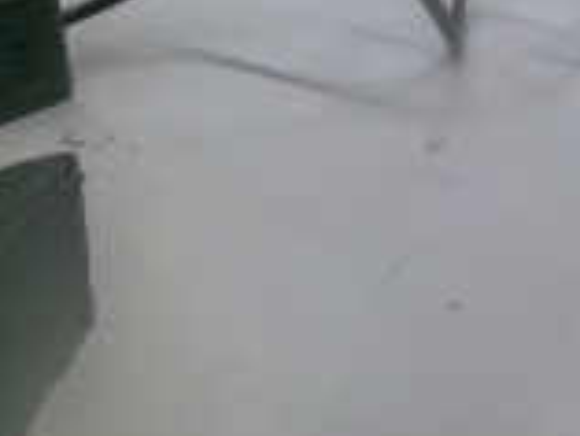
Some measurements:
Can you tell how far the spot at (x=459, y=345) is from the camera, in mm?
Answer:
I'd say 201 mm.
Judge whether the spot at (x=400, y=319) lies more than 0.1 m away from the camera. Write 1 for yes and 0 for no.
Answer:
1
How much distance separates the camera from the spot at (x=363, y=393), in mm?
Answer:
Estimated at 191 mm.
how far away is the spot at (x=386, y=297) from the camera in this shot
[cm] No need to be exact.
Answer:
The spot at (x=386, y=297) sits about 22 cm away.
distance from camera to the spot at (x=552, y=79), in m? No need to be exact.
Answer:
About 0.33 m.
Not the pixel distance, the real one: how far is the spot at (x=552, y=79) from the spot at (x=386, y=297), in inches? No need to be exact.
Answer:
I'd say 6 in.
